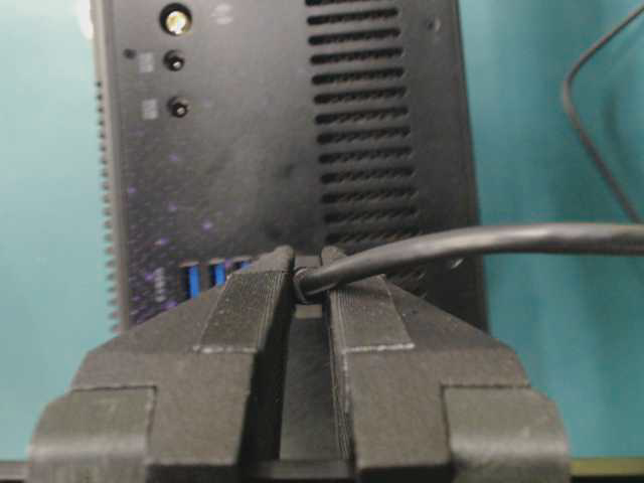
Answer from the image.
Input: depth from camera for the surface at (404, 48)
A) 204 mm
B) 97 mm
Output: A
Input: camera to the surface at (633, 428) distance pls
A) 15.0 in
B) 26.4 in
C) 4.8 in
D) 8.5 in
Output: A
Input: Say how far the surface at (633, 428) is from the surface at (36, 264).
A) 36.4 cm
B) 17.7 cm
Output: A
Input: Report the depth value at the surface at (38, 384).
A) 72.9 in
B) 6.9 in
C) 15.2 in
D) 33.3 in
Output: C
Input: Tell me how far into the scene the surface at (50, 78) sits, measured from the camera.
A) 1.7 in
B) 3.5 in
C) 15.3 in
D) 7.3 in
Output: C
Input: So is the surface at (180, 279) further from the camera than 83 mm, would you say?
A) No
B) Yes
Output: B
